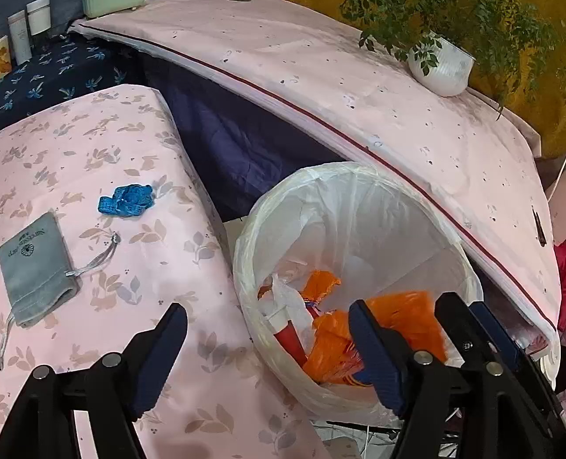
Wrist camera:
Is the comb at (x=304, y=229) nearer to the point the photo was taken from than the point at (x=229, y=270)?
Not in frame.
For the log: distance between the point at (x=292, y=44) and the point at (x=292, y=196)?
~38.6 centimeters.
Is it the tabletop at (x=195, y=421) or the point at (x=331, y=11) that's closer to the camera?
The tabletop at (x=195, y=421).
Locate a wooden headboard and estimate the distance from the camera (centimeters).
Can't see any wooden headboard.
